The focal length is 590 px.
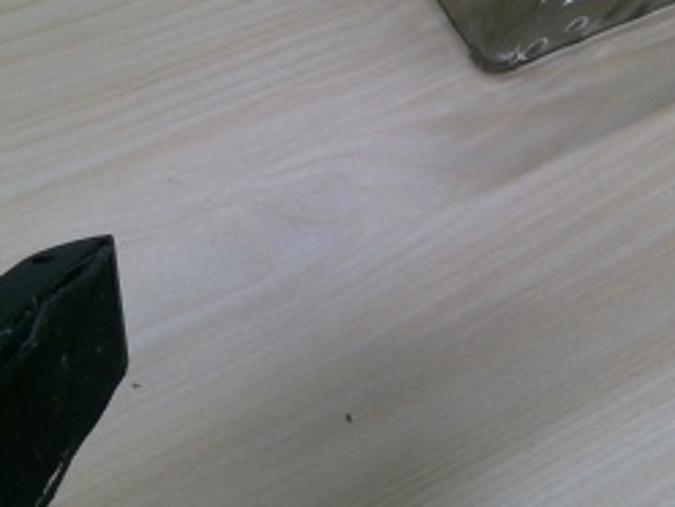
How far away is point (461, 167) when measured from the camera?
194 millimetres

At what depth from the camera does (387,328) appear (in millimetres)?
176

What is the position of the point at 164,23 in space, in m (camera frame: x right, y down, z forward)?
(-0.064, -0.085, 0.217)

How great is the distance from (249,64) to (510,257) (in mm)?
113

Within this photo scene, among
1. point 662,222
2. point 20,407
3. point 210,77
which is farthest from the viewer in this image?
point 210,77

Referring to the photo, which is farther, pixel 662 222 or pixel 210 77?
pixel 210 77

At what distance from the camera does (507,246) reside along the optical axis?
7.26 inches

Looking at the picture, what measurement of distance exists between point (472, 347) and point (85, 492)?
0.11 meters

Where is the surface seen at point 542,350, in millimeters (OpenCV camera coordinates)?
(60, 28, 173)

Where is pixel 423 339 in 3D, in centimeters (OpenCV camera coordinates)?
(2.5, 2.5, 17.5)

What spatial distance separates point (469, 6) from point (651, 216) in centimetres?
9.1

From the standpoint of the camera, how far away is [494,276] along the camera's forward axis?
0.594 ft

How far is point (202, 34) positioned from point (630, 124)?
0.510 feet

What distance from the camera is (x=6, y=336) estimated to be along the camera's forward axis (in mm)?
67

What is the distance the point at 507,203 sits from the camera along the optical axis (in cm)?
18.9

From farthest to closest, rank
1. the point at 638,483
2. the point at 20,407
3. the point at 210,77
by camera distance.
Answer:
the point at 210,77
the point at 638,483
the point at 20,407

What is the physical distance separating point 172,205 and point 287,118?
0.05 m

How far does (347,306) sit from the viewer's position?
0.18 m

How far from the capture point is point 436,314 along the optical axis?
17.7 cm

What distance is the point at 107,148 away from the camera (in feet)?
0.65

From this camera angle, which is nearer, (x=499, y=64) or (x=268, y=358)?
(x=268, y=358)

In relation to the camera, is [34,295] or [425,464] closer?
[34,295]

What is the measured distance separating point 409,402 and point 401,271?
3.9cm
